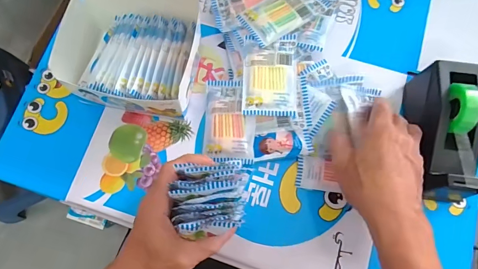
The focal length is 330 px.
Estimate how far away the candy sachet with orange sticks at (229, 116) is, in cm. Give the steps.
Endpoints: (233, 80), (227, 157)
Physical span ≈ 9.6 cm
Span in the image = √((233 - 227)² + (157 - 80)²) = 77 px
Depth = focal length × physical span / span in the image = 330 × 9.6 / 77 = 41.1 cm
